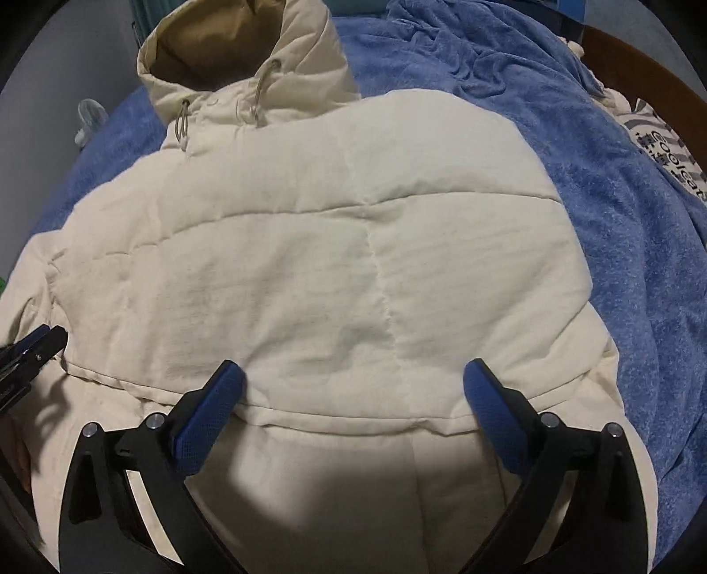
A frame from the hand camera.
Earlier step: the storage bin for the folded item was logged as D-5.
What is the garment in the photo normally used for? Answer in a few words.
Keeping a person warm

Estimate how far from the lens the cream padded hooded jacket at pixel <309, 264> is.
11.7 centimeters

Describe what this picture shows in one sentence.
A cream hooded jacket lies on a blue fabric surface, with a black gripper with blue-padded fingers at its lower part and part of another black gripper at the left edge.

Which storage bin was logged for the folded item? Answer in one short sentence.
The folded item's storage bin was logged as D-5.

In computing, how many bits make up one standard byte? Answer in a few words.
Eight bits

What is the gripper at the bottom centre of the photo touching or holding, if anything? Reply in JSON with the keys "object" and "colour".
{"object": "jacket", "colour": "cream"}

